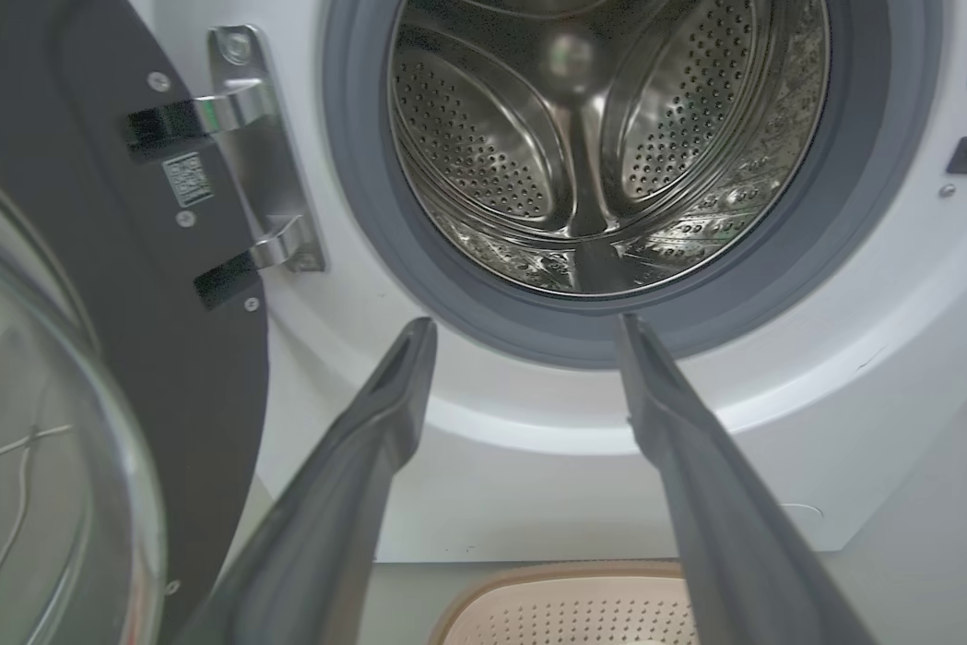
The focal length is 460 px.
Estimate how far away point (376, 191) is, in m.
0.27
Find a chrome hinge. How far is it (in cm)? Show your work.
Position in the image: (254, 156)
Endpoints: (215, 28), (283, 263)
Size in the image = √((283 - 215)² + (263 - 28)²) = 245 px
Real size ≈ 12.4 cm
Depth = focal length · real size / size in the image = 460 · 12.4 / 245 = 23.3 cm
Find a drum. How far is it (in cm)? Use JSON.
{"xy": [594, 137], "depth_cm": 63.2}
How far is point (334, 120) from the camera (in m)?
0.25
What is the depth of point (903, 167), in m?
0.27
